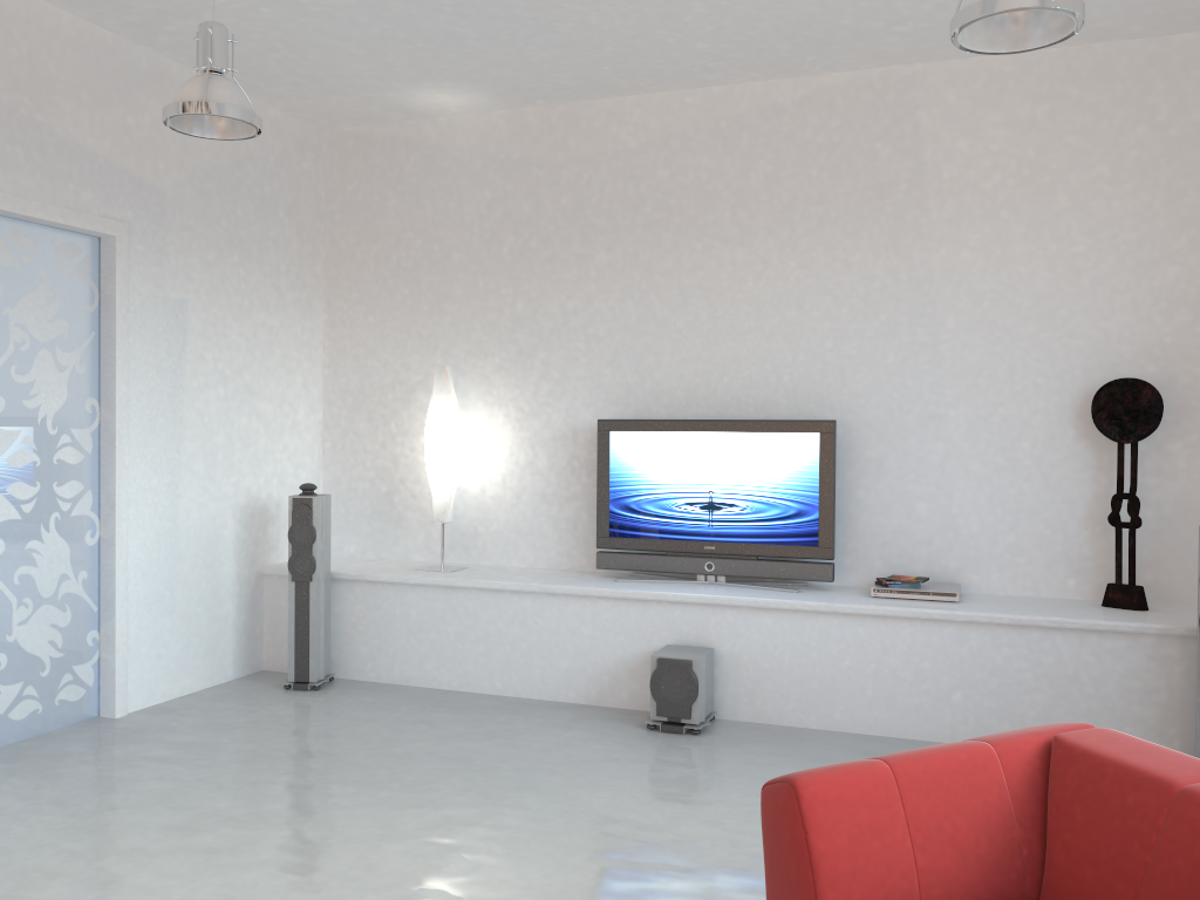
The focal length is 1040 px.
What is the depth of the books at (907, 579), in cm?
543.7
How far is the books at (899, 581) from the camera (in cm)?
546.0
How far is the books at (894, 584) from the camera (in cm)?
545.7
